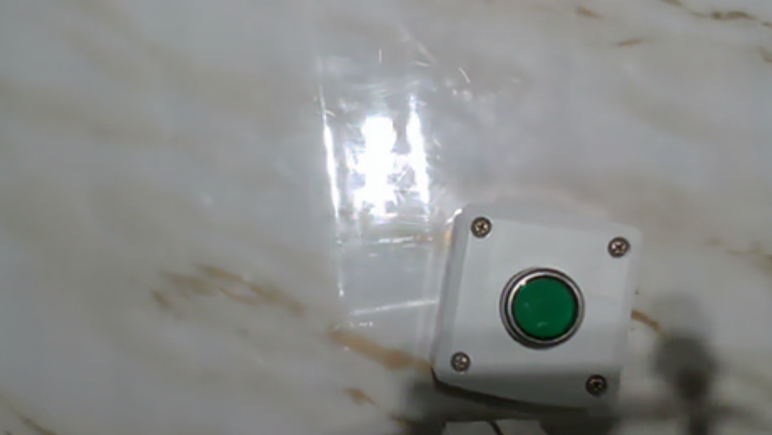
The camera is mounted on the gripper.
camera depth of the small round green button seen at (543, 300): 28.3 centimeters
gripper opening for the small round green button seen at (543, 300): 2.4 centimeters
